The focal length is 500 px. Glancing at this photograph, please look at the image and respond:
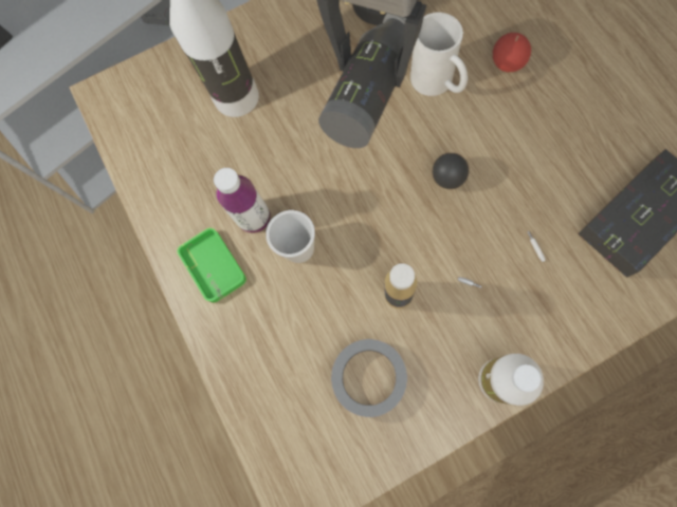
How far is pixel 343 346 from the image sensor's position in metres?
0.734

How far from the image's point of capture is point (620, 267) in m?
0.719

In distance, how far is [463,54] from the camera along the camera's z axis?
84.8 cm

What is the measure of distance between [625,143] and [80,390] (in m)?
1.632

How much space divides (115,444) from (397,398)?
3.996 feet

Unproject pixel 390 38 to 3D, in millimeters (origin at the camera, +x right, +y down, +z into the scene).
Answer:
(54, -223, 517)

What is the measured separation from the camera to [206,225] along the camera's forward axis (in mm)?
802

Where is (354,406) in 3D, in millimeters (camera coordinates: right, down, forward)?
(23, 210, 687)

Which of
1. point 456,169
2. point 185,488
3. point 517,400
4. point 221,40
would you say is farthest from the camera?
point 185,488

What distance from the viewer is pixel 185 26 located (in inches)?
25.83

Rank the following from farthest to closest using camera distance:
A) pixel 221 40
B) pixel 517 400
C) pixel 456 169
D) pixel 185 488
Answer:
pixel 185 488, pixel 456 169, pixel 221 40, pixel 517 400

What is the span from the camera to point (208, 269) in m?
0.779

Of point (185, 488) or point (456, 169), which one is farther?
point (185, 488)

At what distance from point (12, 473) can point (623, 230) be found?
1782 millimetres

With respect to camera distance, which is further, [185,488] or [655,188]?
[185,488]

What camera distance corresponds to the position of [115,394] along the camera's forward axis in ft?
5.246

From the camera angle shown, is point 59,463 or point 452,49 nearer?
point 452,49

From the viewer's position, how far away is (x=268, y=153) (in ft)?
2.713

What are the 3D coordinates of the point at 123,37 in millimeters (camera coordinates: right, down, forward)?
(-682, -687, 1624)

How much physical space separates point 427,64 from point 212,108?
36.6cm

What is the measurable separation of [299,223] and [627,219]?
0.478m

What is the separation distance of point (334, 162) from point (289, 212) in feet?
0.487

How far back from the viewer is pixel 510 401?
23.84 inches
